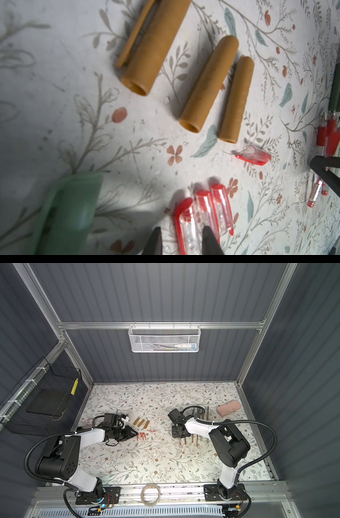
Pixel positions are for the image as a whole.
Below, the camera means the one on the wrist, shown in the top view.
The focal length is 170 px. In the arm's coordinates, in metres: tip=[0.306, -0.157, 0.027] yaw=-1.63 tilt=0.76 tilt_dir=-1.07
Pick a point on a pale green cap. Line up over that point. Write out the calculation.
Pale green cap: pixel (69, 223)
Where the gripper would land: (169, 225)
Error right in the picture ≈ -0.052 m
Error up in the picture ≈ 0.024 m
Picture right, in the arm's axes = (cos(yaw), sin(yaw)) = (cos(-1.63), sin(-1.63)) = (-0.059, -0.998)
Picture up, in the arm's axes = (-sin(yaw), cos(yaw)) = (0.998, -0.059)
Move = error right × picture right + error up × picture up = -0.052 × (-0.059, -0.998) + 0.024 × (0.998, -0.059) = (0.027, 0.050) m
Goal = tip + move = (0.306, -0.157) + (0.027, 0.050) = (0.333, -0.107) m
Length of the move = √(0.027² + 0.050²) = 0.057 m
Already lined up (within 0.02 m)? 0.057 ≥ 0.02, so no
